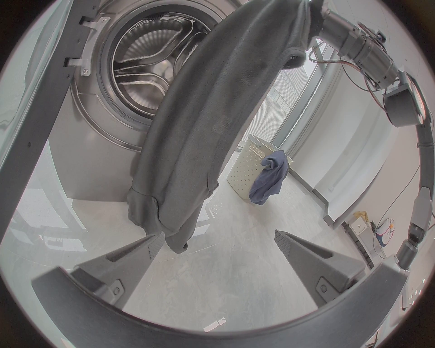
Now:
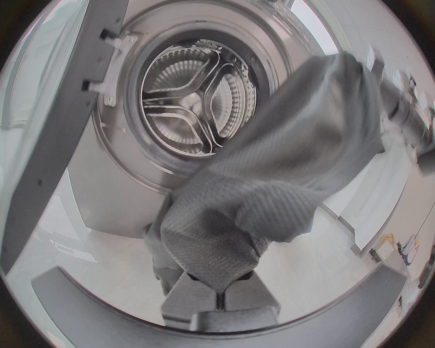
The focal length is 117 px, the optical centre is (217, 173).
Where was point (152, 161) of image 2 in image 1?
[122, 121]
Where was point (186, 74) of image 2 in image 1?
[160, 43]
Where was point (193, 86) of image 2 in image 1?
[165, 54]
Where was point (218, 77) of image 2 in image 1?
[190, 44]
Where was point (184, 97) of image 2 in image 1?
[156, 65]
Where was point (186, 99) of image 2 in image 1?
[158, 66]
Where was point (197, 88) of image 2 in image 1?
[168, 55]
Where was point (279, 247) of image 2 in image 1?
[251, 209]
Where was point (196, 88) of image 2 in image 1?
[168, 55]
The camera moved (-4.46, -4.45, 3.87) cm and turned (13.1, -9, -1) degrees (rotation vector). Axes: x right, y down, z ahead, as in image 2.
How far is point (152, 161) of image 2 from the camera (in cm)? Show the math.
Match in image 1: (122, 121)
Lens distortion: too large to triangulate
Depth by eye ≈ 23.1 cm
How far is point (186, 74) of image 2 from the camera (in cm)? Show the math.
Match in image 1: (160, 43)
Lens distortion: too large to triangulate
Depth by eye ≈ 37.9 cm
